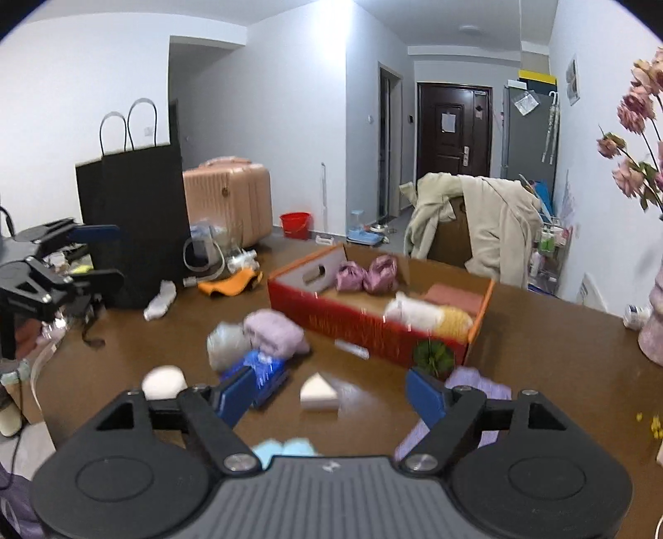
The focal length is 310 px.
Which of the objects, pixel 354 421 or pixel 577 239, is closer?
pixel 354 421

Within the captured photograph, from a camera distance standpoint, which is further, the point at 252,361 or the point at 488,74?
the point at 488,74

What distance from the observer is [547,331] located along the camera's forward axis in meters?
0.471

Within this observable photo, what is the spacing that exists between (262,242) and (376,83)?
10.297 ft

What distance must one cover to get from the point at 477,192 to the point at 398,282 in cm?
70.9

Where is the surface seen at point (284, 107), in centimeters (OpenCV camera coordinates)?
(-51.9, -204.3, 279.4)

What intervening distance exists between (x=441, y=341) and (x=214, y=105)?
4173 millimetres

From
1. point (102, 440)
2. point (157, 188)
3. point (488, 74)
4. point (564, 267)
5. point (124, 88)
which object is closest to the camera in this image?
point (102, 440)

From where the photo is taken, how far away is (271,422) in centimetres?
32.8

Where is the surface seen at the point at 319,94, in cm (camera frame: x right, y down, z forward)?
(-13.8, -202.5, 256.0)

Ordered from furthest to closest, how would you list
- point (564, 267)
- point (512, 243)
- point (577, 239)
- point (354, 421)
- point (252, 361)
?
1. point (564, 267)
2. point (577, 239)
3. point (512, 243)
4. point (252, 361)
5. point (354, 421)

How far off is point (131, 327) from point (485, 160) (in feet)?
15.787

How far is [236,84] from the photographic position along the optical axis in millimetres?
2916

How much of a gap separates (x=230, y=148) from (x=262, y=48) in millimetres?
1350

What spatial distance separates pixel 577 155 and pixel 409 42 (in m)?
3.340

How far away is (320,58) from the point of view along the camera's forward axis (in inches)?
92.81

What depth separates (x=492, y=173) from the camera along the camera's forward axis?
3910 mm

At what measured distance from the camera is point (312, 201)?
3.154 meters

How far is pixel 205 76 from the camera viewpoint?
3.043 metres

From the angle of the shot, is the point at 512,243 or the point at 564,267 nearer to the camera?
the point at 512,243

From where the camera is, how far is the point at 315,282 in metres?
0.593

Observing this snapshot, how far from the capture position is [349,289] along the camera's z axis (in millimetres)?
602

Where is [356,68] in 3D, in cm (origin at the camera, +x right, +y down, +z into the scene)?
(23.6, -234.0, 247.4)
